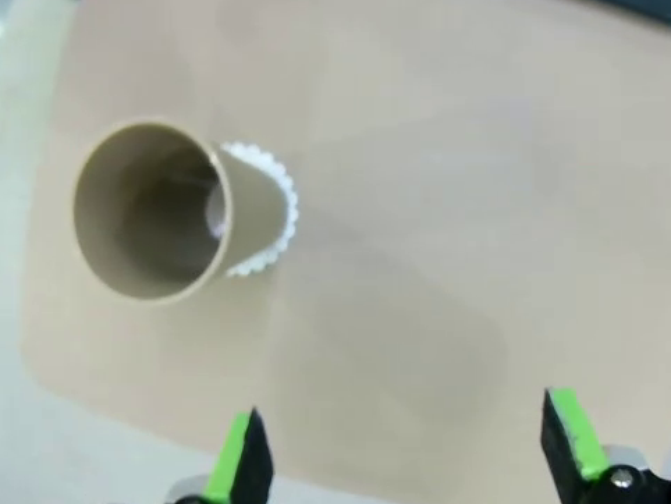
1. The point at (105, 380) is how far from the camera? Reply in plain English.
The distance from the camera to the point at (105, 380) is 40.1 cm.
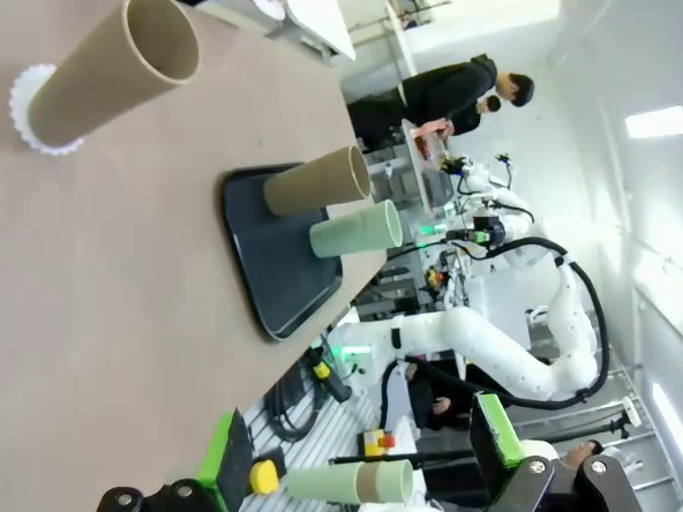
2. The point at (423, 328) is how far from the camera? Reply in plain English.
The distance from the camera to the point at (423, 328) is 107.3 cm.
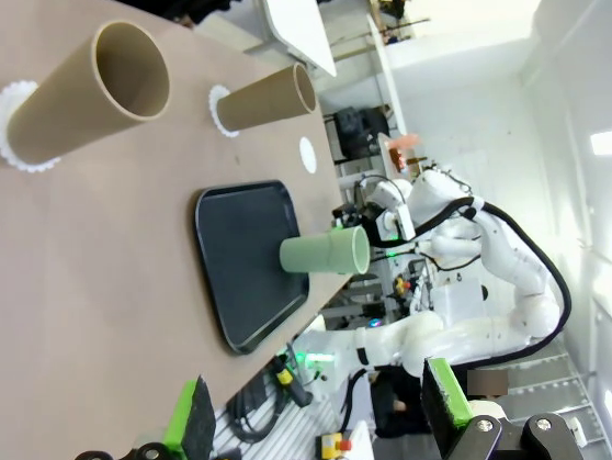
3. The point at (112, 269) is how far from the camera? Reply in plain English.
The distance from the camera to the point at (112, 269) is 40.3 cm.
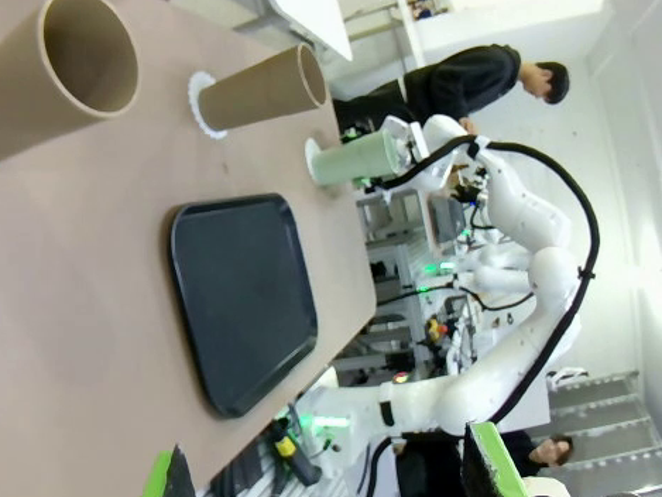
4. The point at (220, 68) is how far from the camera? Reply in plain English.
The distance from the camera to the point at (220, 68) is 72.8 cm.
